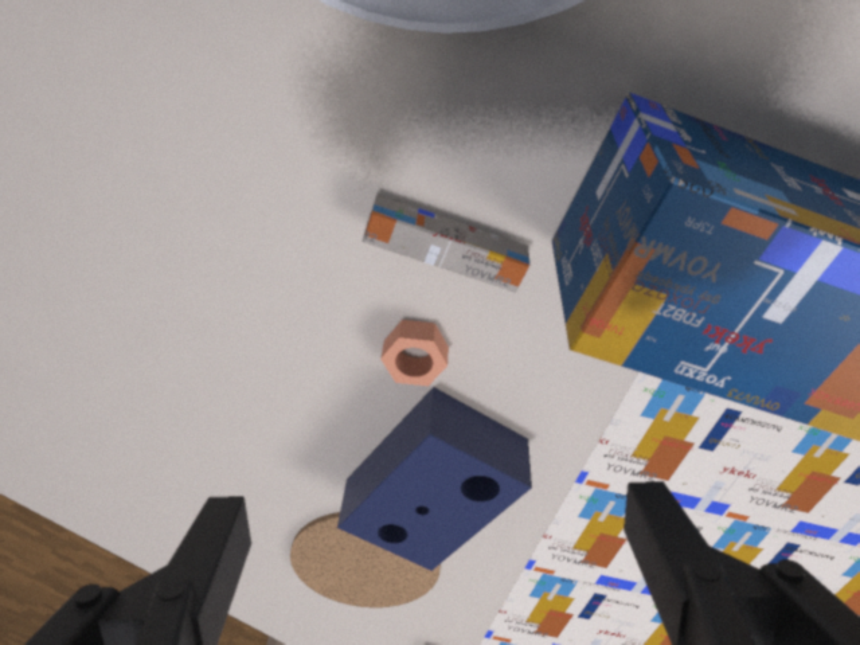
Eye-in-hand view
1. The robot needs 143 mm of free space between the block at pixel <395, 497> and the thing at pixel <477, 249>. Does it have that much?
no
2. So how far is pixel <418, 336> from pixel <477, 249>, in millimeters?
53 mm
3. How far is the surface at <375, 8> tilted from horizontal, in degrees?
44 degrees
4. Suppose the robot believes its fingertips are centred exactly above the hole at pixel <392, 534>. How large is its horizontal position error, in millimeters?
165 mm
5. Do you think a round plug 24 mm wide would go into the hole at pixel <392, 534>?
no
